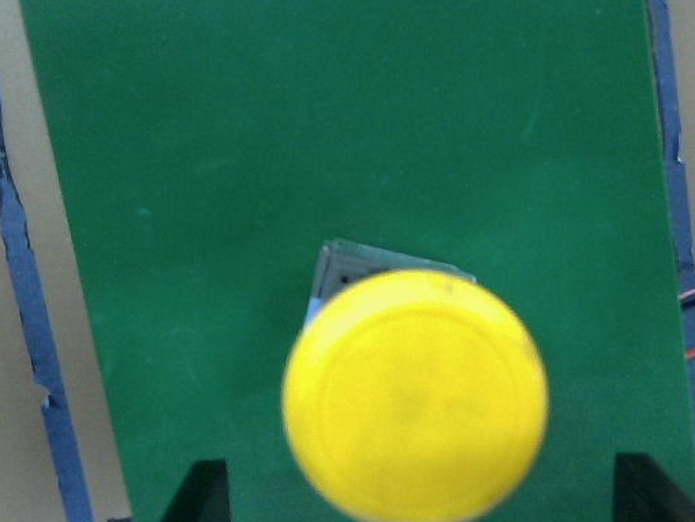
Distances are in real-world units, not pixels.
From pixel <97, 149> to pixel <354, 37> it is seven centimetres.
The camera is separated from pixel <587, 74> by sixteen centimetres.
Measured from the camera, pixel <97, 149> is fifteen centimetres away.
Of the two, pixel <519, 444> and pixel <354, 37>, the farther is pixel <354, 37>.
